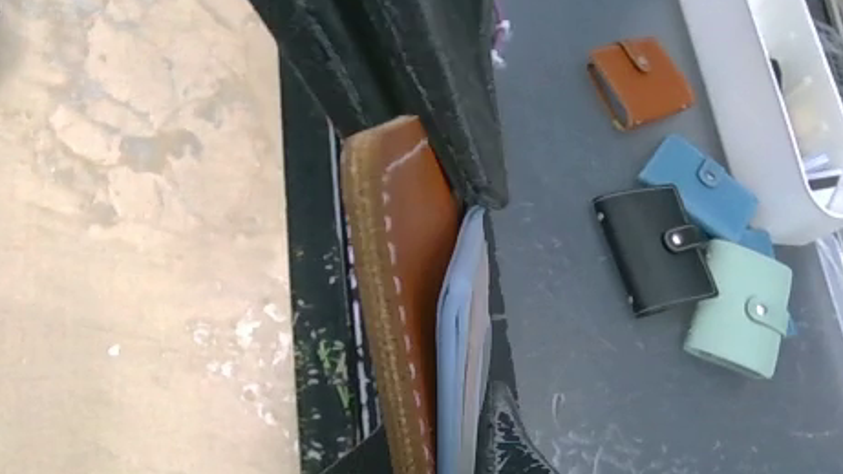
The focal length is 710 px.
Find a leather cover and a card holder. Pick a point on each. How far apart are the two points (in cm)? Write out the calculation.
Leather cover: at (653, 244), depth ≈ 58.1 cm
Card holder: at (715, 198), depth ≈ 63.7 cm
Gap in the image plane ≈ 8.1 cm
Depth gap = 63.7 - 58.1 = 5.6 cm
Total distance = √(gap in the image plane² + depth gap²) = √(8.1² + 5.6²) = 9.8 cm
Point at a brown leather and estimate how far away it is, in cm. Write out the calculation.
Pixel: (642, 88)
Edge pixels: (624, 40), (656, 120)
Size in pixels = √((656 - 624)² + (120 - 40)²) = 86 px
Actual size ≈ 8.1 cm
Depth = focal length × actual size / size in pixels = 710 × 8.1 / 86 = 66.9 cm
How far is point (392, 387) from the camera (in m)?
0.074
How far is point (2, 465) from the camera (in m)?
0.338
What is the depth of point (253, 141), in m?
0.466
